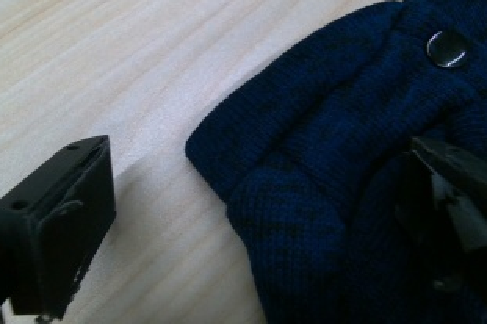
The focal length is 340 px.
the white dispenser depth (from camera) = not found
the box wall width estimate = not in view
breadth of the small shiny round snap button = 0.5 inches
